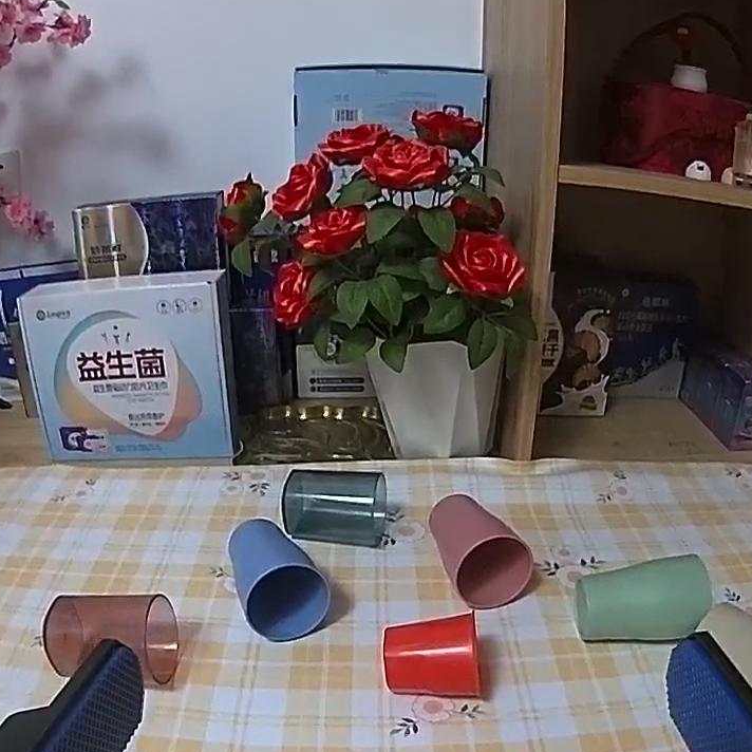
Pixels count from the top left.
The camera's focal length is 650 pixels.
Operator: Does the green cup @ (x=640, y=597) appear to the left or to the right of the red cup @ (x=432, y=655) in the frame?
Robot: right
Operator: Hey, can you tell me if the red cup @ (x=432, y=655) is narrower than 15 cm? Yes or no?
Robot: yes
